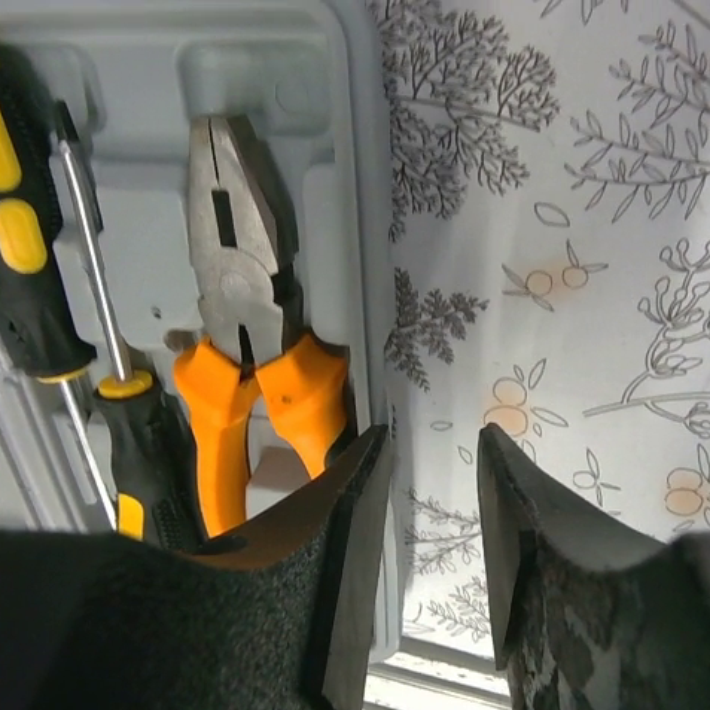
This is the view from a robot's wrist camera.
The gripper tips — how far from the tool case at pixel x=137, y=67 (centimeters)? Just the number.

11.2

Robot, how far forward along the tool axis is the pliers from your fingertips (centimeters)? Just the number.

1.7

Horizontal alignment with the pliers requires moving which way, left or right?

left

